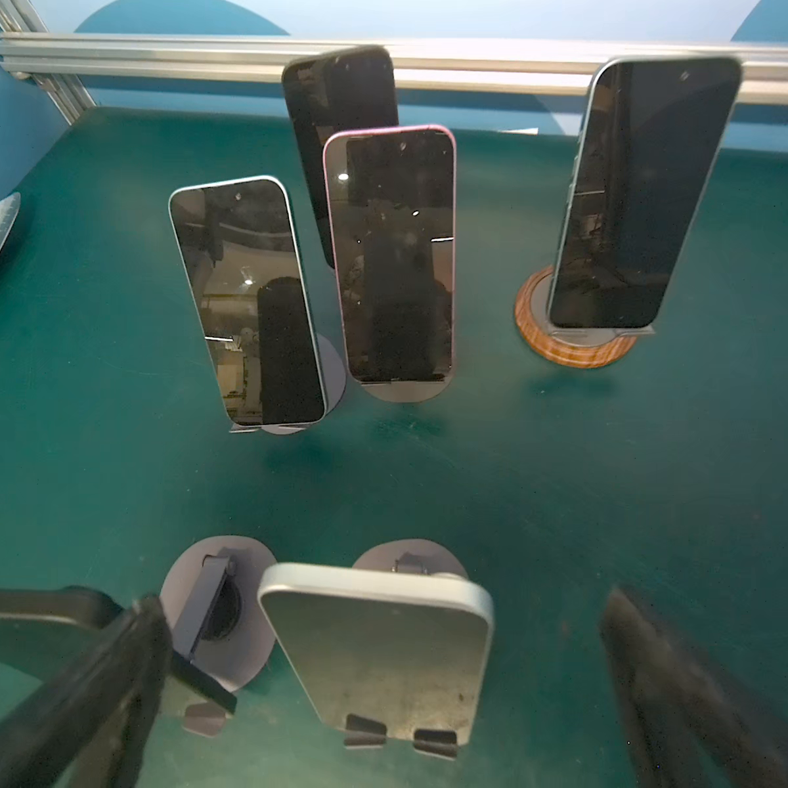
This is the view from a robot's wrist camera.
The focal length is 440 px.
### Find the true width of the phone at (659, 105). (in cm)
approx. 7 cm

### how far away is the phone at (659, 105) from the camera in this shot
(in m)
approx. 0.23 m

